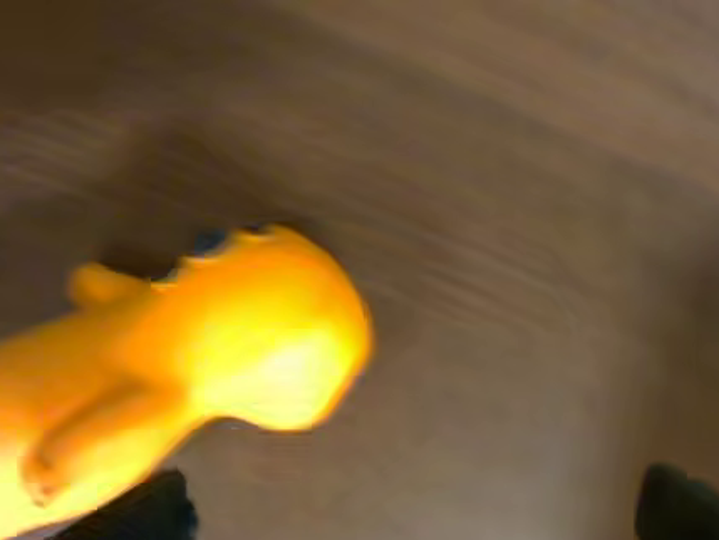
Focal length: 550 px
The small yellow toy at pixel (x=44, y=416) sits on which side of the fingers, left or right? Left!
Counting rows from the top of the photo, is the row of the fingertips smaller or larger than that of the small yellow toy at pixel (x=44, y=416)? Larger.
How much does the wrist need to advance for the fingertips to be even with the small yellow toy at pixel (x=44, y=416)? Approx. 4.9 cm.
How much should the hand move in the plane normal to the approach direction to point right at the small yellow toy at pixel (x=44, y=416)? Left by 10.3 cm, down by 2.2 cm.
